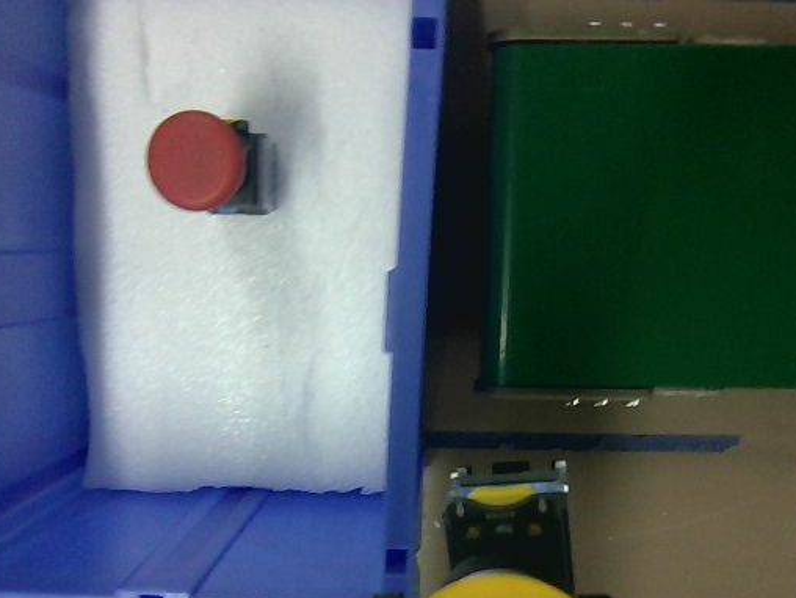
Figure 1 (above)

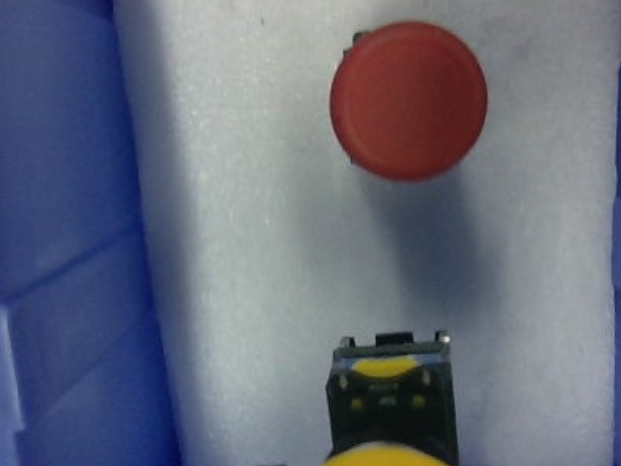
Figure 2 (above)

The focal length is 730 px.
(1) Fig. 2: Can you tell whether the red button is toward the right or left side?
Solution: right
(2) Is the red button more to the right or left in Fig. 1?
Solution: left
